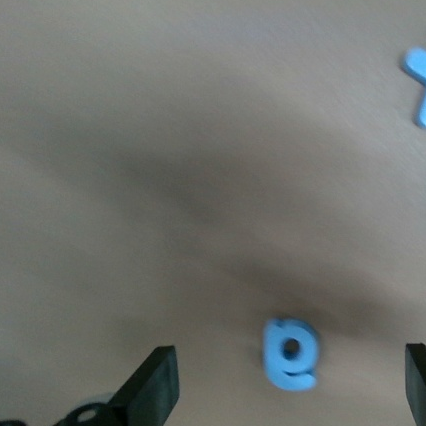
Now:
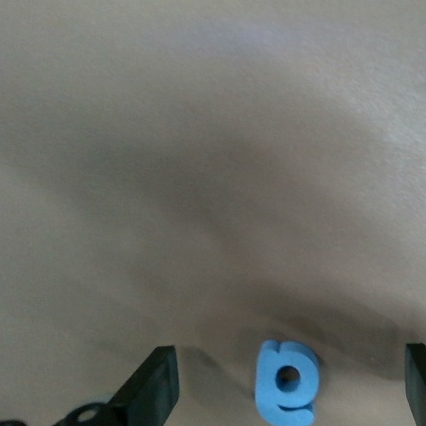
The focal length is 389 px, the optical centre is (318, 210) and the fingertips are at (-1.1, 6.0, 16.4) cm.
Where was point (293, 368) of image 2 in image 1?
[296, 340]
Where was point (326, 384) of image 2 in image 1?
[324, 353]
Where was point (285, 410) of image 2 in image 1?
[290, 375]
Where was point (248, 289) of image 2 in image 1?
[254, 276]
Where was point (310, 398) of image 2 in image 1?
[311, 365]
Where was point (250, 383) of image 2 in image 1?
[259, 354]
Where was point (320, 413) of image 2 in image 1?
[320, 377]
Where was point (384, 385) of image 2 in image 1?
[374, 354]
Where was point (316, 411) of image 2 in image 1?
[317, 375]
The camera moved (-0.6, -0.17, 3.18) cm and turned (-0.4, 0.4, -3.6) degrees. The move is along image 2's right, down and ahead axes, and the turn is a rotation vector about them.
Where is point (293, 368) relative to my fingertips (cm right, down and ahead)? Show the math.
Match in image 1: (296, 340)
Lens distortion: small
Corrected for the turn = (296, 340) rotated by (0.4, -0.4, 3.6) degrees = (285, 335)
Disparity in y = 335 - 368 = -33 px
Pixels from centre = 335 - 210 = 125 px
Depth = (focal length × move down - pixels from centre × move ahead) / disparity = (389 × (-0.17) - 125 × 3.18) / (-33) = (-66.13 - 397.5) / (-33) = -463.63 / (-33) = 14.0 cm
Right of the camera = (x - centre x) × depth / focal length = (293 - 318) × 14.0 / 389 = -0.9 cm
Down from the camera = (y - centre y) × depth / focal length = (368 - 210) × 14.0 / 389 = 5.7 cm
From the fingertips = (right, down, depth) - fingertips = (-0.9, 5.7, 14.0) - (-1.1, 6.0, 16.4) = (0.2, -0.3, -2.4) cm
Is that point where the fingertips would close? yes
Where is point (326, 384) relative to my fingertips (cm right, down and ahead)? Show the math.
Match in image 1: (324, 353)
Lens distortion: small
Corrected for the turn = (324, 353) rotated by (0.4, -0.4, 3.6) degrees = (312, 350)
Disparity in y = 350 - 384 = -34 px
Pixels from centre = 350 - 210 = 140 px
Depth = (focal length × move down - pixels from centre × move ahead) / disparity = (389 × (-0.17) - 140 × 3.18) / (-34) = (-66.13 - 445.2) / (-34) = -511.33 / (-34) = 15.0 cm
Right of the camera = (x - centre x) × depth / focal length = (326 - 318) × 15.0 / 389 = 0.3 cm
Down from the camera = (y - centre y) × depth / focal length = (384 - 210) × 15.0 / 389 = 6.7 cm
From the fingertips = (right, down, depth) - fingertips = (0.3, 6.7, 15.0) - (-1.1, 6.0, 16.4) = (1.4, 0.7, -1.4) cm
Is that point where the fingertips would close? yes
